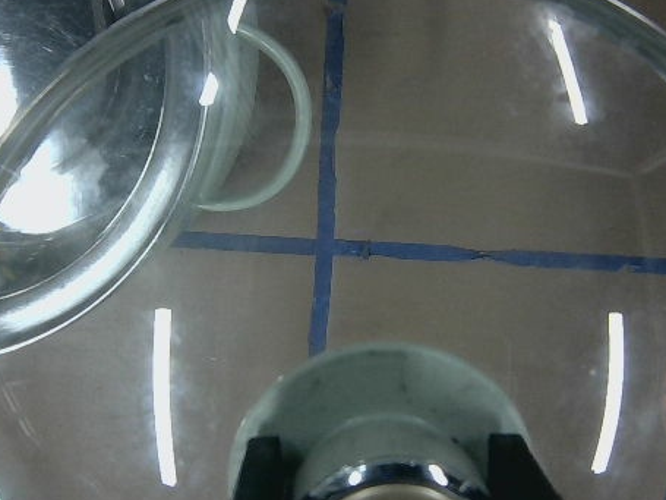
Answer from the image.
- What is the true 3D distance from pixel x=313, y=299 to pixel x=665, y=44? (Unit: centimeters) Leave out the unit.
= 26.2
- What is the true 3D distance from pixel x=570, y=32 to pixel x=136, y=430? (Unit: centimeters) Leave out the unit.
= 31.7
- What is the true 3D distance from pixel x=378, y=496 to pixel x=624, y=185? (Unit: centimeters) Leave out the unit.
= 29.0
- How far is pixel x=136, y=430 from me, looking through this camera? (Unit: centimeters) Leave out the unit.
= 39.2
